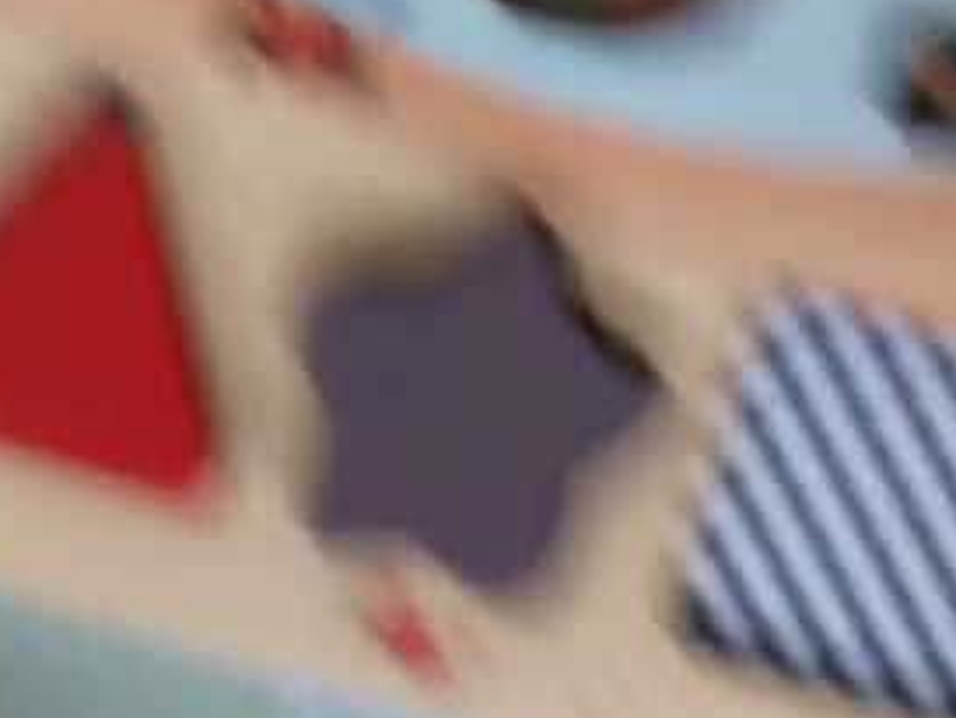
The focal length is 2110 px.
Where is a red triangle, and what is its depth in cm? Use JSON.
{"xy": [47, 344], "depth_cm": 19.8}
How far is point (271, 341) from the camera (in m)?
0.204
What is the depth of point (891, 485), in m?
0.200
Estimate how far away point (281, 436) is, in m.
0.206
